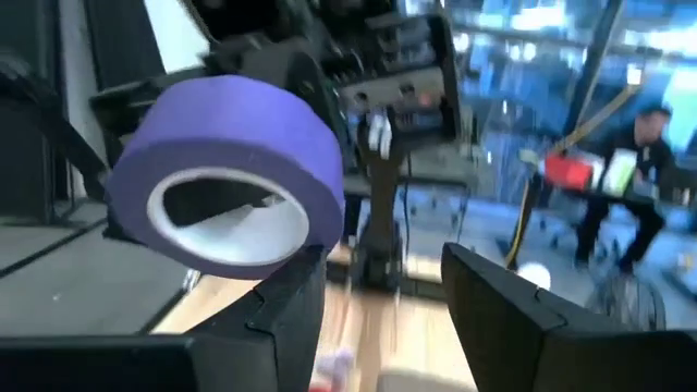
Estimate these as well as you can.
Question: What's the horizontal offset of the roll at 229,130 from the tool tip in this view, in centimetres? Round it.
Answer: left: 4

